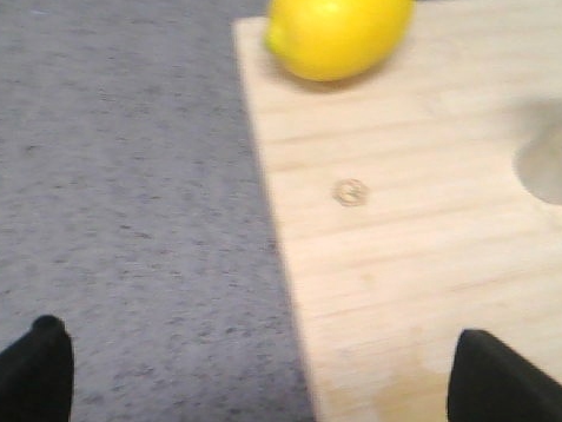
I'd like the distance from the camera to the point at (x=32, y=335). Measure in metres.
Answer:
Approx. 0.103 m
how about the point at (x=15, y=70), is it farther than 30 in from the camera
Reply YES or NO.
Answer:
NO
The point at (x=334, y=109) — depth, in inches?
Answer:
Approx. 12.5 in
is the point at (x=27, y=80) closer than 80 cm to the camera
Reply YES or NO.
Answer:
YES
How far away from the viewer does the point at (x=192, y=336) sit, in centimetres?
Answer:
Approx. 26.4 cm
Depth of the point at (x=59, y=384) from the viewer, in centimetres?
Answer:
Approx. 10.5 cm
